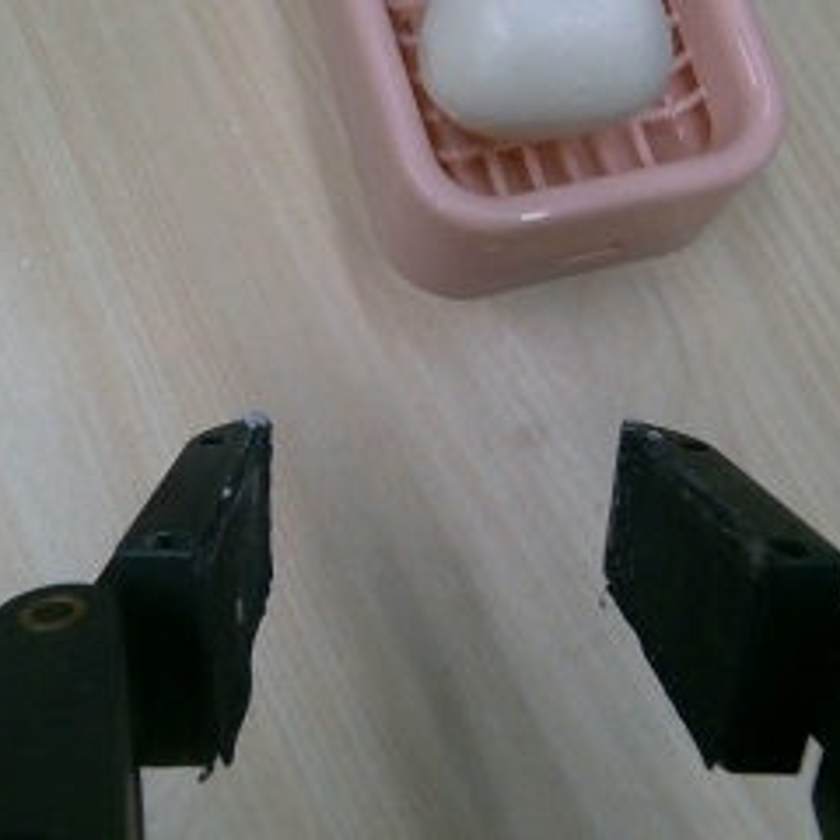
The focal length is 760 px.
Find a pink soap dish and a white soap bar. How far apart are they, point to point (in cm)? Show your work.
Pink soap dish: at (505, 218), depth: about 14.8 cm
White soap bar: at (544, 68), depth: about 14.4 cm
Offset in the image plane: about 2.8 cm
Depth offset = 14.8 - 14.4 = 0.4 cm
Total distance = sqrt(offset in the image plane^2 + depth offset^2) = sqrt(2.8^2 + 0.4^2) = 2.8 cm
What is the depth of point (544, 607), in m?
0.168
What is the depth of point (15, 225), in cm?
17.4
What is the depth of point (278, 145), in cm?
18.3
